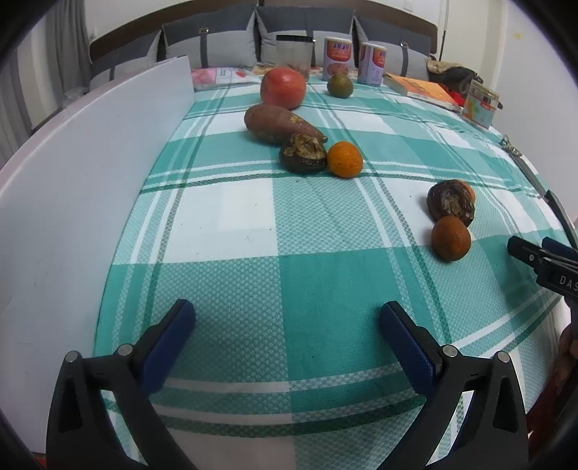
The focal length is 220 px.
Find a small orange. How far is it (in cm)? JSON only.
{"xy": [344, 157], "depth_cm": 16.7}
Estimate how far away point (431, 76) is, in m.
0.92
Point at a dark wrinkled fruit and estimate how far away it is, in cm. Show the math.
Position in the image: (303, 154)
Edges: (279, 153), (326, 153)
Apparent span = 326 - 279 = 47 px
Actual span: about 3.9 cm
Depth = focal length * actual span / apparent span = 220 * 3.9 / 47 = 18.3 cm
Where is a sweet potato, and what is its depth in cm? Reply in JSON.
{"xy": [270, 123], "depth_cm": 19.4}
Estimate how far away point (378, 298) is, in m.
0.12
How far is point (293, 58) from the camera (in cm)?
37.9
